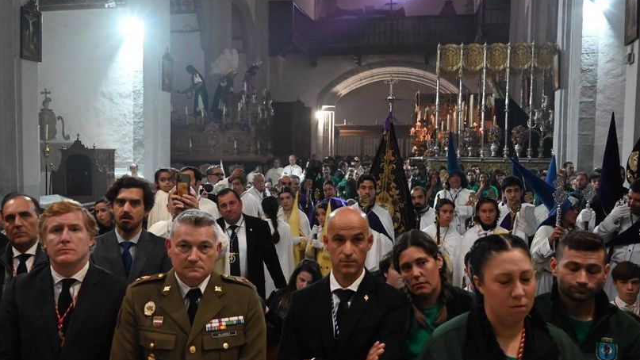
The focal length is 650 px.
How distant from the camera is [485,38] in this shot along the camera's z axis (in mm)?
26745

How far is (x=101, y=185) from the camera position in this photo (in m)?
14.8

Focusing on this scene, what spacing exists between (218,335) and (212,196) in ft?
18.2

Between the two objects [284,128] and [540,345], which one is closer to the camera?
[540,345]

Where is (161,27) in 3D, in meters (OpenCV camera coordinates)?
(-3.89, -3.74, 15.88)

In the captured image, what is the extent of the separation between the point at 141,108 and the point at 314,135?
15.5 m

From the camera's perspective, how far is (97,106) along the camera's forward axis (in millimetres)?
15682

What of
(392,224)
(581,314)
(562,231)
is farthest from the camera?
(392,224)

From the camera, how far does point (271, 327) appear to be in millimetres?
4299

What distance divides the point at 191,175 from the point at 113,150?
8166 millimetres

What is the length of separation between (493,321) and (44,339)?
196 centimetres

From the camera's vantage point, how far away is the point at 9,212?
3697mm

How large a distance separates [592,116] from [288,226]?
9486 millimetres

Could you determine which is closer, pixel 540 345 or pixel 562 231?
pixel 540 345

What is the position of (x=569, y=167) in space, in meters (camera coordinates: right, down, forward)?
(4.76, -0.23, 12.72)

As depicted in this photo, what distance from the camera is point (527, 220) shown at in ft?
22.7

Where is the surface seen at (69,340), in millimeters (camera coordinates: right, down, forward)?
(-1131, 724, 2872)

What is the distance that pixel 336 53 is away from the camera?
96.1ft

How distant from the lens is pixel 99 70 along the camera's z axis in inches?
616

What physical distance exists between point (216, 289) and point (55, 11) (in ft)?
49.3

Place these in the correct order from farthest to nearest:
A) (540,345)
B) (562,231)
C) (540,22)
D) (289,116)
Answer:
1. (289,116)
2. (540,22)
3. (562,231)
4. (540,345)

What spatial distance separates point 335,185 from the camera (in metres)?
12.1

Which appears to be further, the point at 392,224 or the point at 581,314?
the point at 392,224
